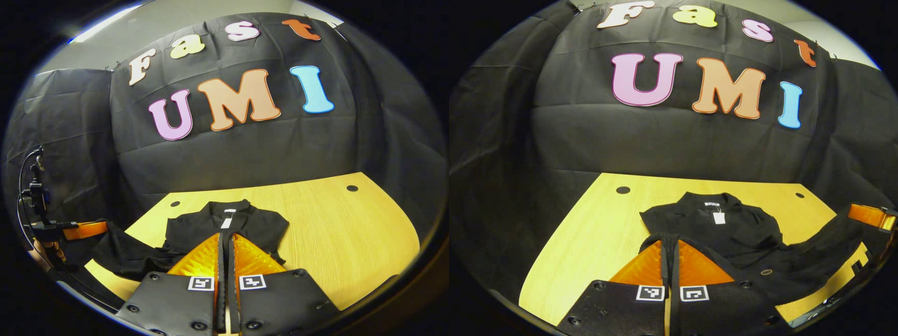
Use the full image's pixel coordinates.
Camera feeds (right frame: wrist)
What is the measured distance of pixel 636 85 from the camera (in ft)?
1.93

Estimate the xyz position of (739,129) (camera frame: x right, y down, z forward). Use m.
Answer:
(0.296, -0.199, 0.667)

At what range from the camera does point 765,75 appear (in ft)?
1.84

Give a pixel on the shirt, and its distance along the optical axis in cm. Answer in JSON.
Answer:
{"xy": [733, 232], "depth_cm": 36.6}

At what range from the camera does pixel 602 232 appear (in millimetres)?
353

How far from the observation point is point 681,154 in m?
0.71

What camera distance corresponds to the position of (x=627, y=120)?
0.63m

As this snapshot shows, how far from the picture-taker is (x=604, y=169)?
0.72 meters

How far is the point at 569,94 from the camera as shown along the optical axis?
0.56 metres

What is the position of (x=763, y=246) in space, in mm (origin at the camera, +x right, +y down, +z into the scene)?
(215, 211, 300)

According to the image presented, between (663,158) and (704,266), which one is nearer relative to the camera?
(704,266)

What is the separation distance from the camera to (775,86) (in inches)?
22.94

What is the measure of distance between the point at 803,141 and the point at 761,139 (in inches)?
11.64

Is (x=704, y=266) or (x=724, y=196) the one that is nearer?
(x=704, y=266)

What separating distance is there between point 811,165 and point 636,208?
0.94 metres

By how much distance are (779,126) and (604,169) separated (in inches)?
34.98

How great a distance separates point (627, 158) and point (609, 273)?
55.2cm

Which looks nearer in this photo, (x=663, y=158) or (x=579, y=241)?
(x=579, y=241)
